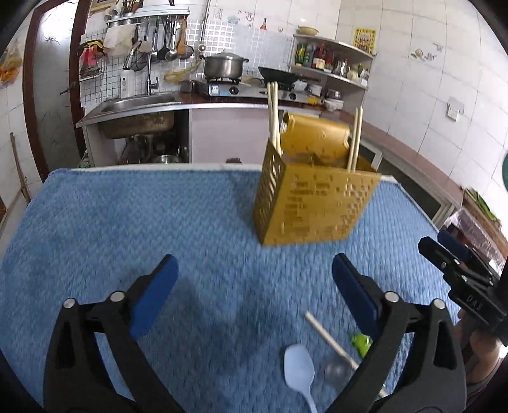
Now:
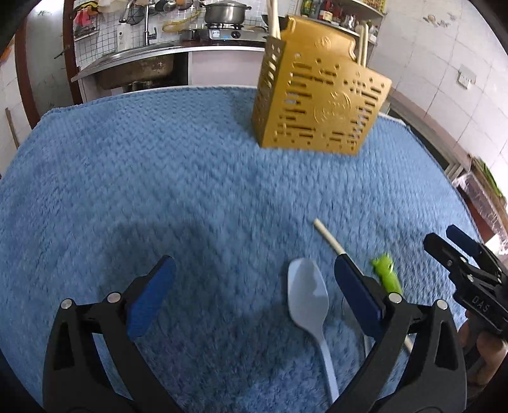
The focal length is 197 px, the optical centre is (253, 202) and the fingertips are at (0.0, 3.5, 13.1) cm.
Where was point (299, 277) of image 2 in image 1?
[293, 357]
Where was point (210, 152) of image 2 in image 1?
[220, 256]
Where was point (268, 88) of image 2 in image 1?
[269, 199]
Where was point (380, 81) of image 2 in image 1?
[370, 178]
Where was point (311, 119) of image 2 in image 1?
[306, 223]
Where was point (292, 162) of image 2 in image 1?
[289, 259]
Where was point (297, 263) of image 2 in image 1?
[291, 348]
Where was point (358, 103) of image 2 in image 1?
[348, 202]
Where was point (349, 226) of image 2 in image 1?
[334, 313]
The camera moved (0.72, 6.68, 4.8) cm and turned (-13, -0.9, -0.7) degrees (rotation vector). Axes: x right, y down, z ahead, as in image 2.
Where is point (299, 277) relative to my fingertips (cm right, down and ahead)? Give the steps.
Match in image 1: (293, 357)
Lens distortion: too large to triangulate
Depth ≈ 13.6 cm
Right of the camera ≈ 3.4 cm
Down from the camera ≈ 5.6 cm
Offset = (right, down, depth) - fingertips = (3.4, 5.6, 13.6) - (0.0, 3.5, 13.1) = (3.4, 2.1, 0.5) cm
Would the fingertips close on that exact spot? no
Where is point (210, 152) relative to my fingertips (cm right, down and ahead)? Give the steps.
Match in image 1: (220, 256)
Lens distortion: too large to triangulate
Depth ≈ 20.9 cm
Right of the camera ≈ -4.7 cm
Down from the camera ≈ -5.5 cm
Offset = (right, down, depth) - fingertips = (-4.7, -5.5, 20.9) - (0.0, 3.5, 13.1) = (-4.7, -9.0, 7.8) cm
Would the fingertips close on that exact spot? no
